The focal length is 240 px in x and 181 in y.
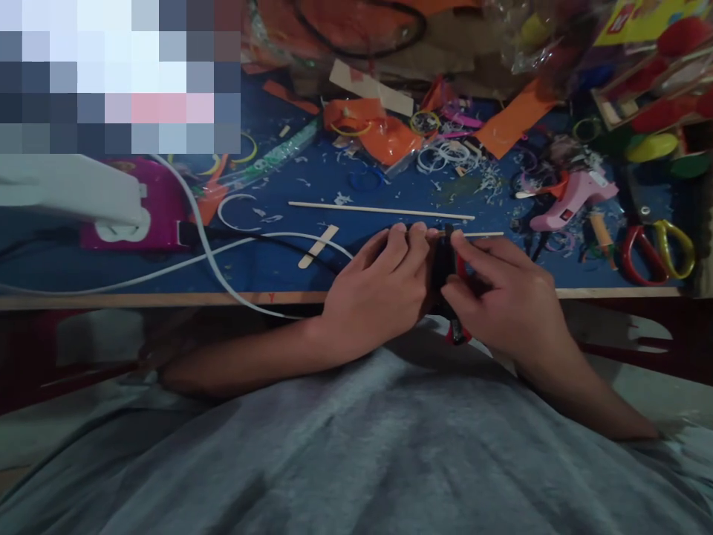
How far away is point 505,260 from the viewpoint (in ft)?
0.615

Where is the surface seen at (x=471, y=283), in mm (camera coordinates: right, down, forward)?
(108, 20, 210)

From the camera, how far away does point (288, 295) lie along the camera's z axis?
0.243 meters

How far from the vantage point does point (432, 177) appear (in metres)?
0.250

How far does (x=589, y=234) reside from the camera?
10.19 inches

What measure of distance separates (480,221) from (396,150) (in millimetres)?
132

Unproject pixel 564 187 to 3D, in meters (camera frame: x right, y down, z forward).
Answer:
(0.230, -0.116, 0.243)

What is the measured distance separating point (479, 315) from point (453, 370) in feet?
0.385

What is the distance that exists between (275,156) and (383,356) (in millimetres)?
289

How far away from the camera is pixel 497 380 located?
21.8 centimetres

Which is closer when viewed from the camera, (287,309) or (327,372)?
(327,372)

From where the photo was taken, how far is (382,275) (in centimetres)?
20.1

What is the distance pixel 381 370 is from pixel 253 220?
23.0 cm

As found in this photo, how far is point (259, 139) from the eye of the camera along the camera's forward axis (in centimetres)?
23.9

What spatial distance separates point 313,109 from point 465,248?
0.236m

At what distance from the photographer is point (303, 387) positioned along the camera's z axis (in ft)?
0.678

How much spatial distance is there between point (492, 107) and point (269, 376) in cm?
44.2

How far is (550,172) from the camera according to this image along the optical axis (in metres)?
0.256

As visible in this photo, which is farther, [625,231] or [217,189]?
[625,231]

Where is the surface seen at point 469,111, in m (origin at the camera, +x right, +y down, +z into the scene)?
(0.125, -0.225, 0.252)

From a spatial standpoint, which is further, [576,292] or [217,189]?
[576,292]
